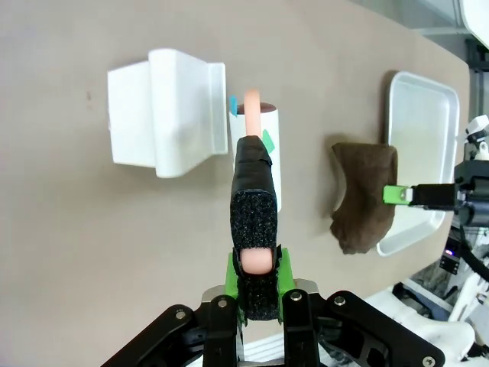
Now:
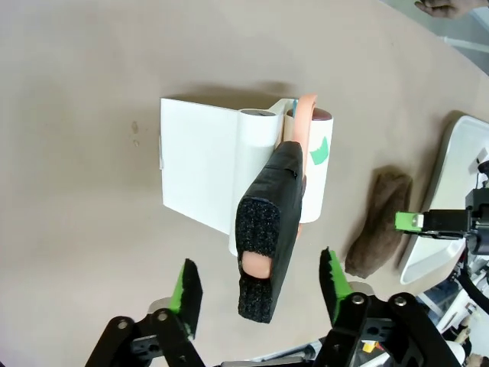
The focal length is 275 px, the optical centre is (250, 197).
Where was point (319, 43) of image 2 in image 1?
[233, 19]
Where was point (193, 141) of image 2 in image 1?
[129, 95]
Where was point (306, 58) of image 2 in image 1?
[222, 32]
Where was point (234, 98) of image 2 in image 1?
hidden
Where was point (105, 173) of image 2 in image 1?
[67, 136]
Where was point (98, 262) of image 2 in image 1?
[62, 223]
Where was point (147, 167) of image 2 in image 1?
[99, 129]
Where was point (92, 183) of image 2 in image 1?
[57, 146]
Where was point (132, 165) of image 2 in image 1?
[87, 128]
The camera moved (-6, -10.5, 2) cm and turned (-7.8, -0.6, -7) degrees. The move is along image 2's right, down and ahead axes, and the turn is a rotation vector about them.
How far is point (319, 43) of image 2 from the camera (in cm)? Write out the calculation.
Same point in image 1: (233, 19)
Lens distortion: too large to triangulate
Estimated depth ≈ 24.5 cm
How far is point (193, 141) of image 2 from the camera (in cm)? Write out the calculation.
Same point in image 1: (129, 95)
Lens distortion: too large to triangulate
Estimated depth ≈ 21.4 cm
